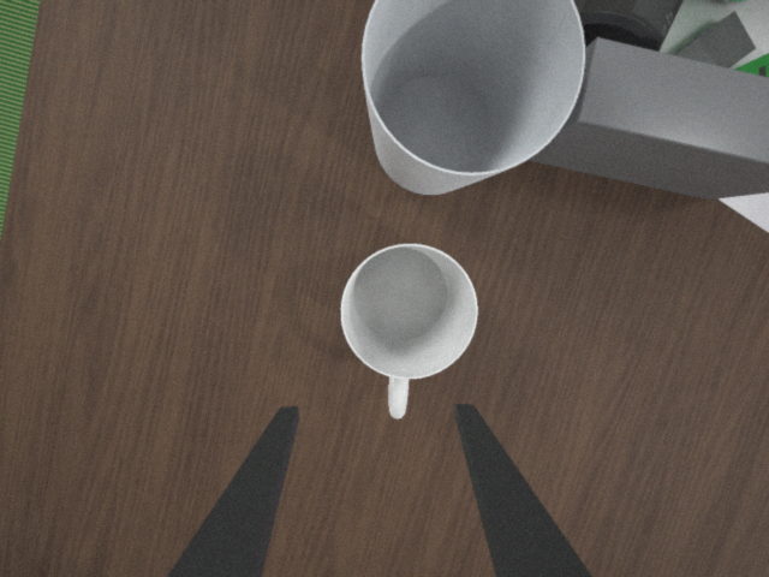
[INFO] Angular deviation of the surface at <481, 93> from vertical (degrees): 3
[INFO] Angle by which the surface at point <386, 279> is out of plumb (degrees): 90
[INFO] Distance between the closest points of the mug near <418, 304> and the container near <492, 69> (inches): 1.4
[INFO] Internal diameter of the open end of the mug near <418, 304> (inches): 3.2
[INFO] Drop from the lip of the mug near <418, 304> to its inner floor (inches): 3.3
